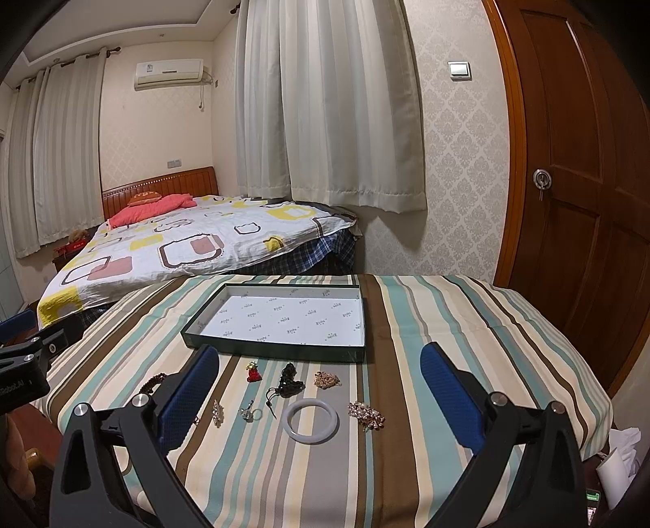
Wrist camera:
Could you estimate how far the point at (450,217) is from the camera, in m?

0.855

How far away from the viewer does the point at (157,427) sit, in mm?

56

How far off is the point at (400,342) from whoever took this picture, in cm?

41.0

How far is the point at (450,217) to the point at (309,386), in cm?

84.0

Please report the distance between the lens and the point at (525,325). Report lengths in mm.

399

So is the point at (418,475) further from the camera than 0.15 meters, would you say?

Yes

